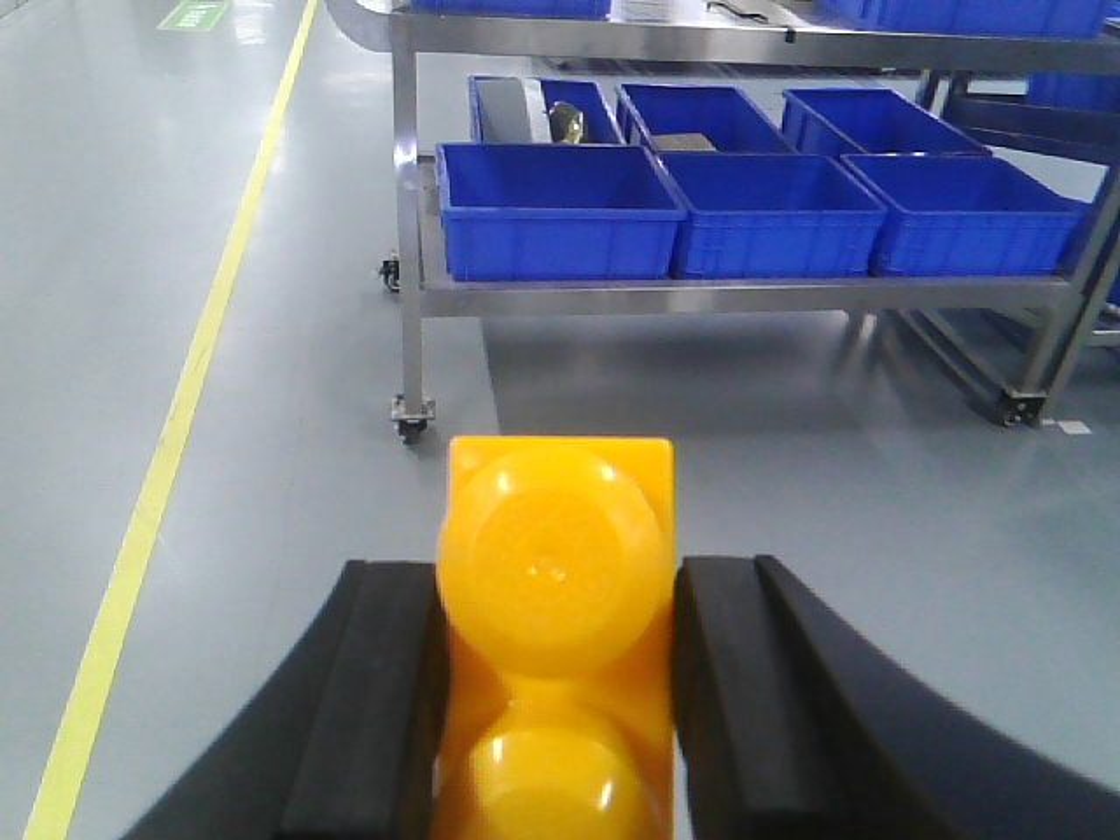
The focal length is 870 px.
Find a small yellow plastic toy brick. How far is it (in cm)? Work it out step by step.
Pixel: (553, 573)
Edge pixels: (453, 637), (670, 640)
Size in the image = √((670 - 453)² + (640 - 637)²) = 217 px
Real size ≈ 2.6 cm
Depth = focal length × real size / size in the image = 870 × 2.6 / 217 = 10.4 cm
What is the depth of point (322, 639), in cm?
9.5
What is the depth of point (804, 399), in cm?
208.7
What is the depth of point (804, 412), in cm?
204.5
